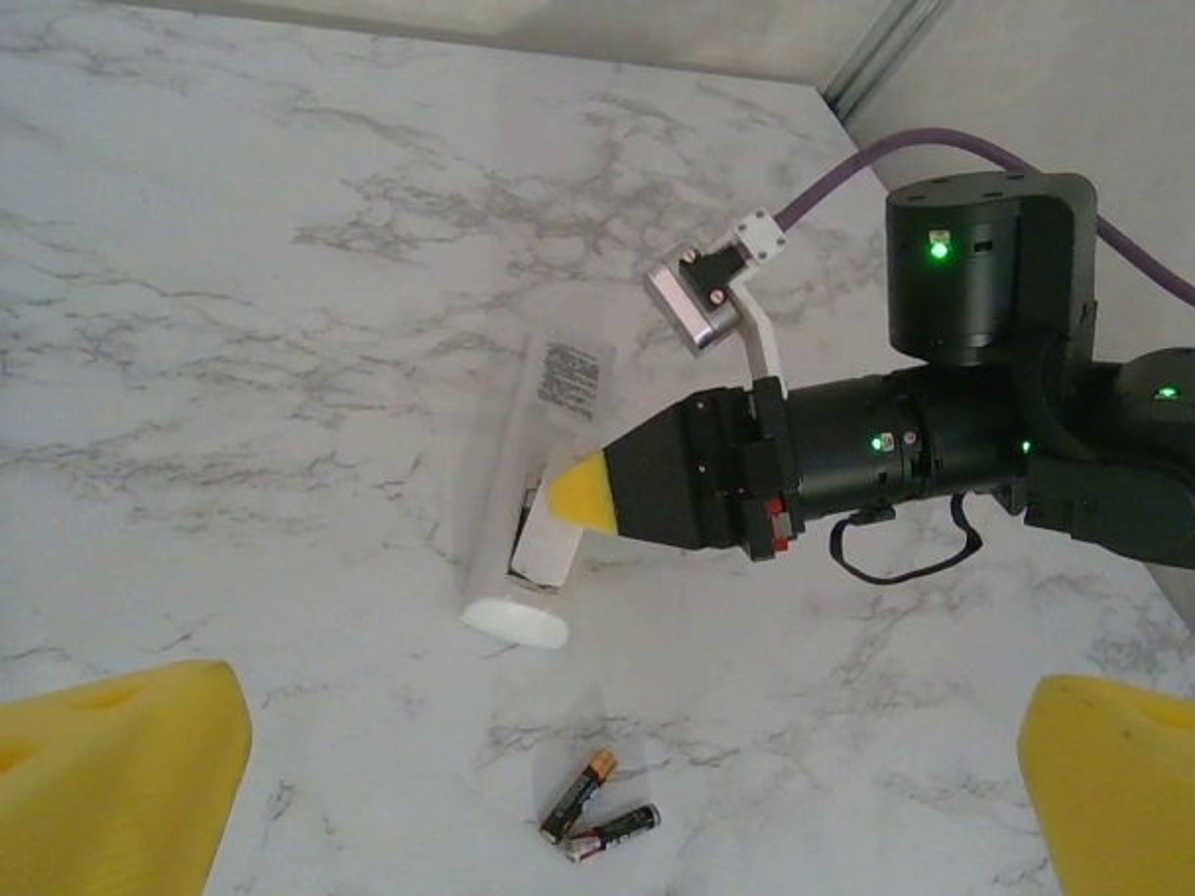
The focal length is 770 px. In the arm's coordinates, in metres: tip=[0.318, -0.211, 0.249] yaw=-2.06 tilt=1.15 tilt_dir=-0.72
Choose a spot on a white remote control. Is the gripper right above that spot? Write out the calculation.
White remote control: at (516, 473)
Going straight down, the gripper lands at: (333, 875)
Gap right in the image ≈ 0.046 m
Gap up in the image ≈ 0.174 m
Image right, in the arm's axes = (cos(yaw), sin(yaw)) = (cos(-2.06), sin(-2.06)) = (-0.470, -0.883)
Image up, in the arm's axes = (-sin(yaw), cos(yaw)) = (0.883, -0.470)
Move = gap right · image right + gap up · image up = 0.046 · (-0.470, -0.883) + 0.174 · (0.883, -0.470) = (0.132, -0.122) m
New position = tip + move = (0.318, -0.211) + (0.132, -0.122) = (0.450, -0.333) m
Distance to move = √(0.132² + (-0.122)²) = 0.180 m
Lined up (within 0.02 m)? 0.180 ≥ 0.02, so no
